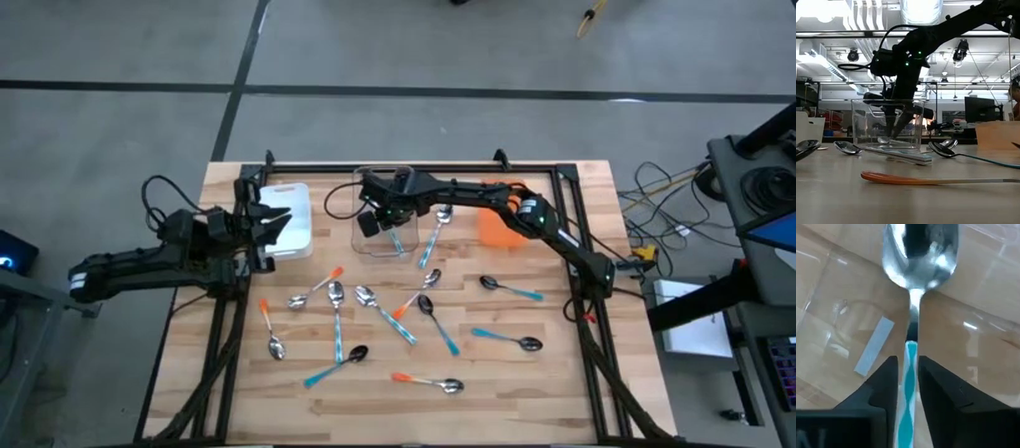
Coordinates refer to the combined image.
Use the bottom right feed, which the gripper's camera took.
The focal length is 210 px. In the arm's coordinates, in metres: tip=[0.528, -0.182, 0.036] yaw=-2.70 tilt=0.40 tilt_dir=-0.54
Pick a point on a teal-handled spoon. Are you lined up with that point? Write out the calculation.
Teal-handled spoon: at (914, 294)
Where the gripper would land: (917, 358)
Offset right in the image ≈ -0.001 m
Offset up in the image ≈ 0.039 m
Image right, in the arm's axes = (cos(yaw), sin(yaw)) = (cos(-2.70), sin(-2.70)) = (-0.904, -0.427)
Image up, in the arm's axes = (-sin(yaw), cos(yaw)) = (0.427, -0.904)
Move = offset right × image right + offset up × image up = -0.001 × (-0.904, -0.427) + 0.039 × (0.427, -0.904) = (0.018, -0.035) m
New position = tip + move = (0.528, -0.182) + (0.018, -0.035) = (0.546, -0.217) m
Length of the move = √(0.018² + (-0.035)²) = 0.039 m
Lined up (within 0.02 m)? 0.039 ≥ 0.02, so no
